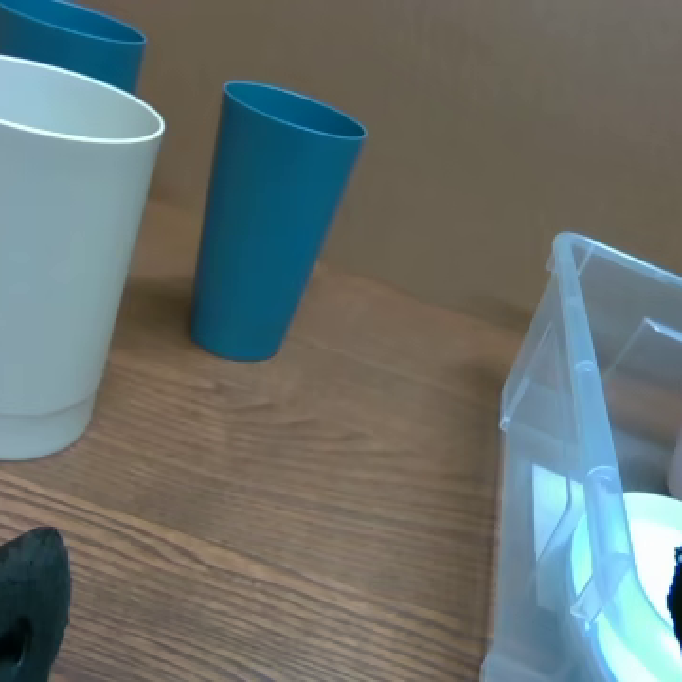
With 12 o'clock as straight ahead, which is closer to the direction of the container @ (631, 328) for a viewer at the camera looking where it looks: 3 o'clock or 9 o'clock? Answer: 3 o'clock
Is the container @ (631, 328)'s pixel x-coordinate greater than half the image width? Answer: yes
